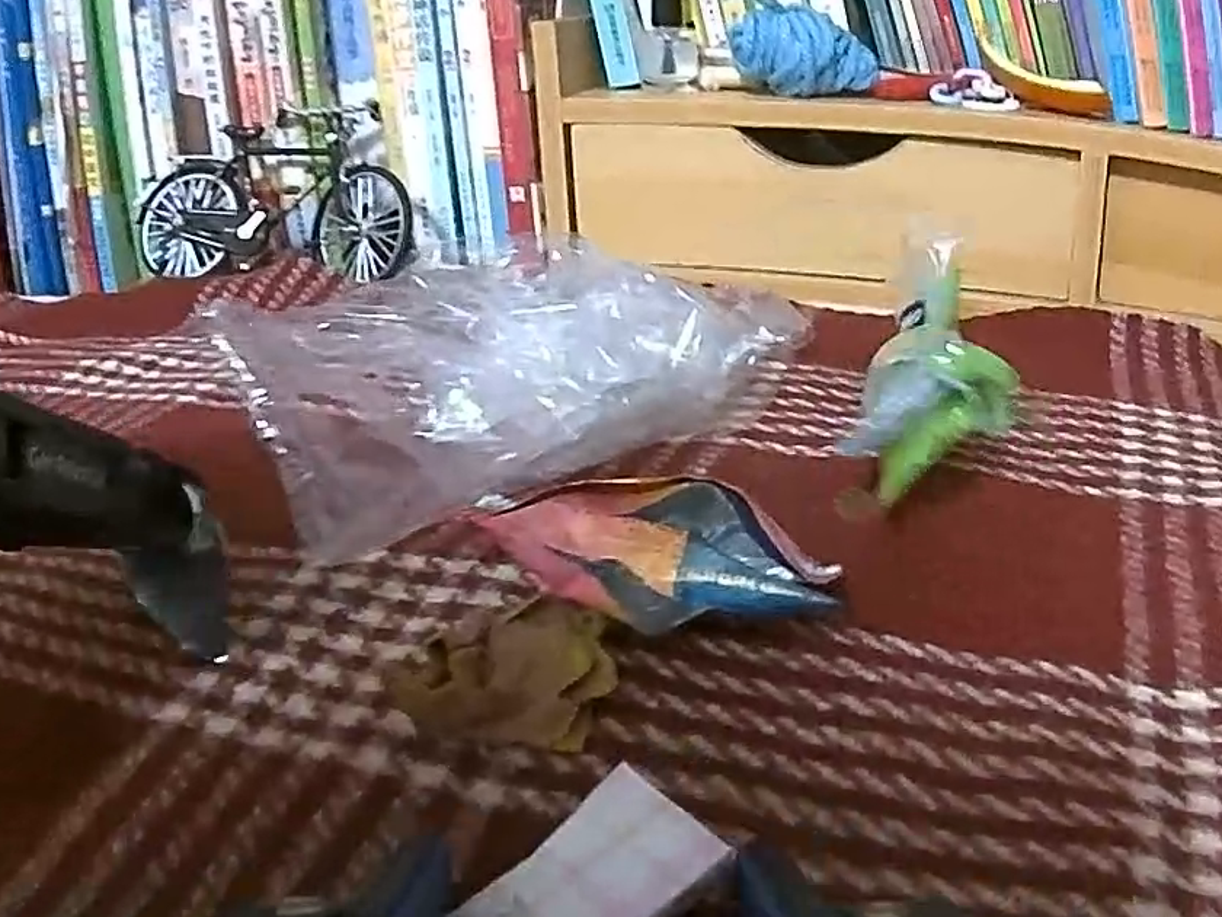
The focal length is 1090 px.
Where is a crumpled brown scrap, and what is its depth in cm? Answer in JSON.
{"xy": [515, 677], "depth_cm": 21.8}
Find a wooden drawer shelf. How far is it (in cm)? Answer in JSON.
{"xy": [835, 182], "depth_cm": 44.8}
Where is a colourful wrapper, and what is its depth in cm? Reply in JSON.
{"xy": [675, 553], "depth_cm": 21.6}
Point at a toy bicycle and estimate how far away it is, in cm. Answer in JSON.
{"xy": [275, 204], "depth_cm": 55.3}
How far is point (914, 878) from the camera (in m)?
0.179
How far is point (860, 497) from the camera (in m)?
0.294
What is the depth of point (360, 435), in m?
0.250
